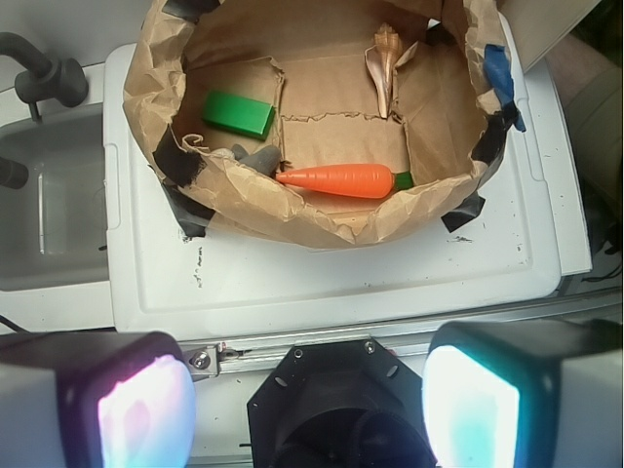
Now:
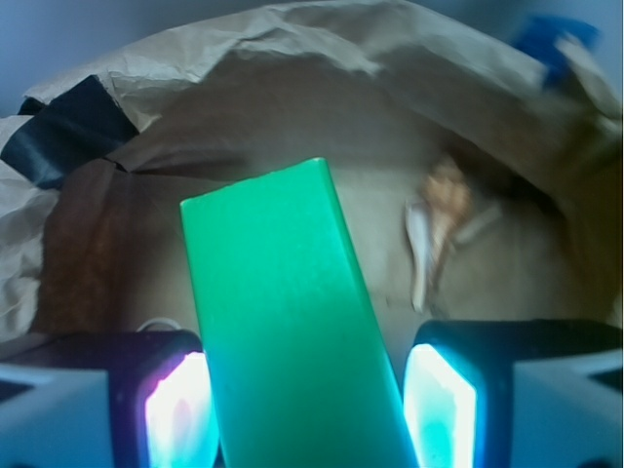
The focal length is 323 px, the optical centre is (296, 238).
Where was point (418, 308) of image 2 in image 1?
[384, 117]
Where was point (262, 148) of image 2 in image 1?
[270, 40]
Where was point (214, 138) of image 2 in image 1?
[239, 37]
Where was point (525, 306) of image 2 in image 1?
[449, 105]
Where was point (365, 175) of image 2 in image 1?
[337, 47]
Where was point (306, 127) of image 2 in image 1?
[296, 19]
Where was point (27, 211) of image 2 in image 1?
[178, 38]
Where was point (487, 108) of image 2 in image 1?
out of view
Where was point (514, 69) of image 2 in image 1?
out of view
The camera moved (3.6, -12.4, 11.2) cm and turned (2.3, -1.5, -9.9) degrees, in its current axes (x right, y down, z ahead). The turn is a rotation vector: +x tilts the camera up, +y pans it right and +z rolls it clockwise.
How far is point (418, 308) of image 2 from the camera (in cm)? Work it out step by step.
Same point in image 1: (384, 117)
Lens distortion: small
With the camera's turn undone = (384, 117) rotated by (-2.3, 1.5, 9.9) degrees = (410, 148)
Disparity in y = 148 − 308 = -160 px
Pixels from centre = 148 − 238 = -90 px
Depth = (focal length × move down − pixels from centre × move ahead) / disparity = (323 × (-12.4) − (-90) × 11.2) / (-160) = (-4005.2 − (-1008)) / (-160) = -2997.2 / (-160) = 18.7 cm
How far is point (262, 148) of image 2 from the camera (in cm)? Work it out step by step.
Same point in image 1: (270, 40)
Lens distortion: too large to triangulate
Estimated depth ≈ 19.5 cm
